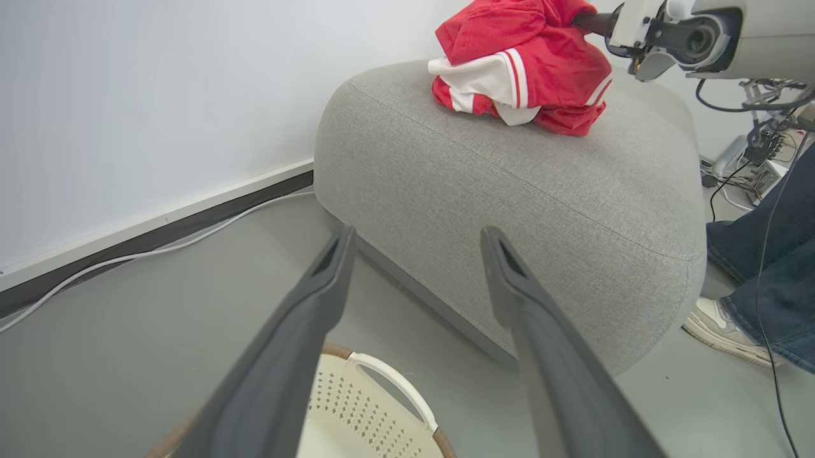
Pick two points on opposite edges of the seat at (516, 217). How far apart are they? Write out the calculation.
Physical size ~ 49.3 cm
Opposite edges: (325, 210), (703, 225)
Size in pixels = sqrt((703 - 325)**2 + (225 - 210)**2) = 378 px
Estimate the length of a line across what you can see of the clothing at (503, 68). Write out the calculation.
Physical size ~ 19.8 cm
Opposite edges: (428, 68), (611, 68)
Size in pixels = 611 - 428 = 183 px
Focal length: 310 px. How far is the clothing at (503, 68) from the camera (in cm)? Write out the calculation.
Distance = focal length * physical size / size in pixels = 310 * 19.8 / 183 = 33.5 cm
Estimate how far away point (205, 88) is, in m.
0.428
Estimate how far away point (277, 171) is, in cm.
61.6
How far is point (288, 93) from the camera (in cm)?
53.9
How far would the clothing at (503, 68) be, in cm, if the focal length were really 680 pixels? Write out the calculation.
Distance = focal length * physical size / size in pixels = 680 * 19.8 / 183 = 73.6 cm
